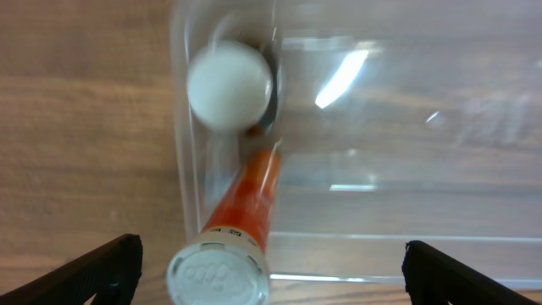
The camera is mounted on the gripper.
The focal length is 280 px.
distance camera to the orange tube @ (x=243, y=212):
11.3cm
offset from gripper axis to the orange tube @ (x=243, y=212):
1.1cm to the left and 0.1cm up
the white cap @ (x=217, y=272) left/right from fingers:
1.6cm to the left
